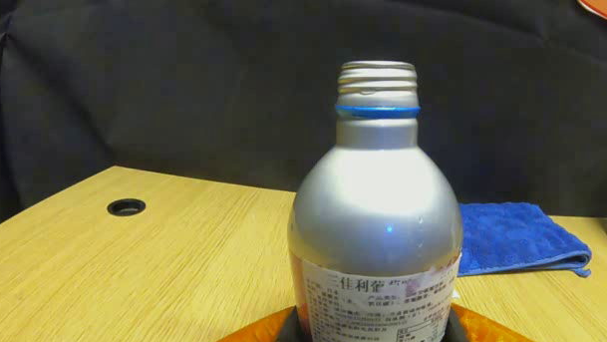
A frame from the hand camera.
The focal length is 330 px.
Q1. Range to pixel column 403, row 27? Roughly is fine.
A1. 13 inches

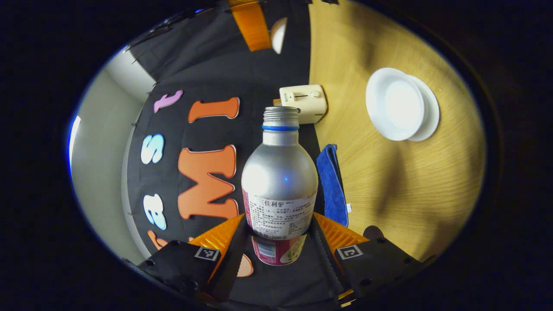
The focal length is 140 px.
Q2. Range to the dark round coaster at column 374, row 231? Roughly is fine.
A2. 7 inches

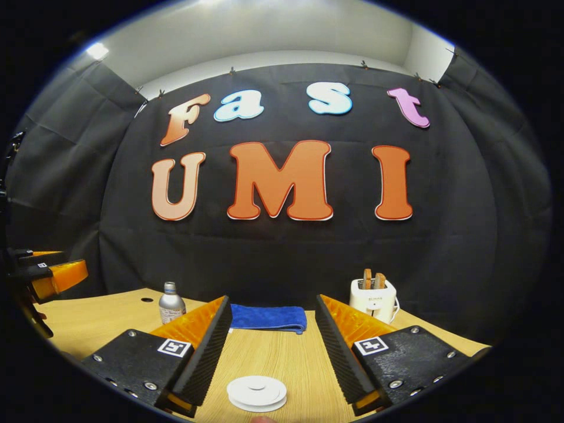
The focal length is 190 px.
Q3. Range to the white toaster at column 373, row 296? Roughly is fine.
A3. 15 inches

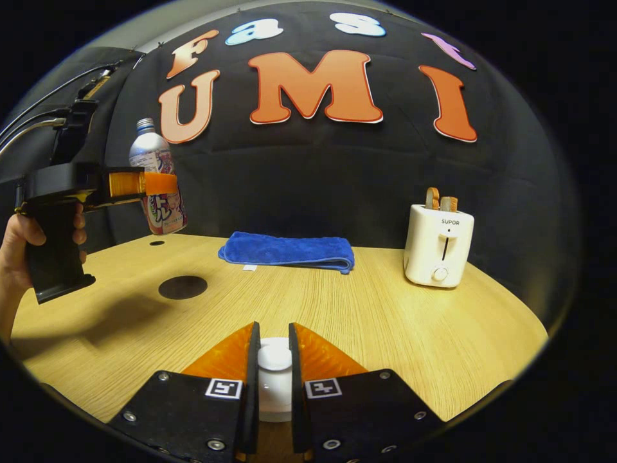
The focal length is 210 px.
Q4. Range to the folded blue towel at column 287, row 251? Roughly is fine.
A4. 20 inches

